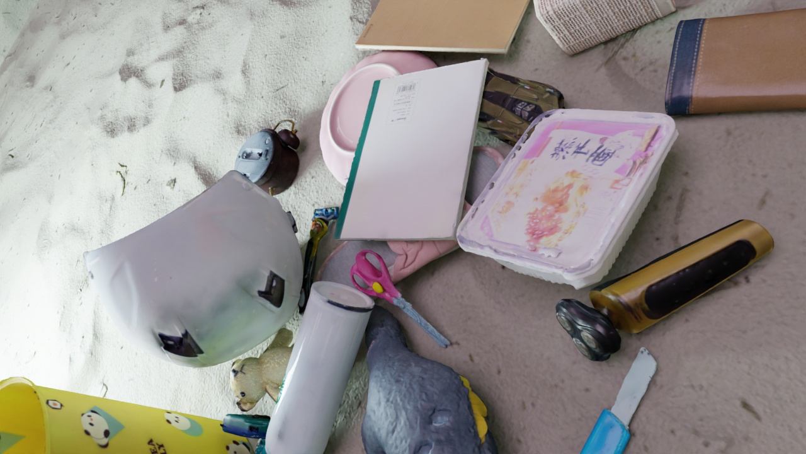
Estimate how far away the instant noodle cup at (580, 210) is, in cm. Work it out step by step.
Edges: (621, 111), (524, 275)
Actual size parallel to the image plane ~ 16.5 cm
Size in the image = sqrt((621 - 524)**2 + (275 - 111)**2) = 191 px
Focal length ~ 580 px
Distance from the camera = focal length * actual size / size in the image = 580 * 16.5 / 191 = 50.1 cm
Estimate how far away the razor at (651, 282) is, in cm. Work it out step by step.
Edges: (570, 335), (773, 243)
Actual size parallel to the image plane ~ 17.6 cm
Size in the image = sqrt((773 - 570)**2 + (335 - 243)**2) = 223 px
Distance from the camera = focal length * actual size / size in the image = 580 * 17.6 / 223 = 45.8 cm
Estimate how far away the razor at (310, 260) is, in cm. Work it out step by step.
Edges: (337, 206), (299, 312)
Actual size parallel to the image plane ~ 14.1 cm
Size in the image = sqrt((337 - 299)**2 + (312 - 206)**2) = 113 px
Distance from the camera = focal length * actual size / size in the image = 580 * 14.1 / 113 = 72.4 cm
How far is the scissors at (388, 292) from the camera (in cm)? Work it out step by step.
Edges: (363, 249), (442, 347)
Actual size parallel to the image plane ~ 12.9 cm
Size in the image = sqrt((442 - 363)**2 + (347 - 249)**2) = 126 px
Distance from the camera = focal length * actual size / size in the image = 580 * 12.9 / 126 = 59.4 cm
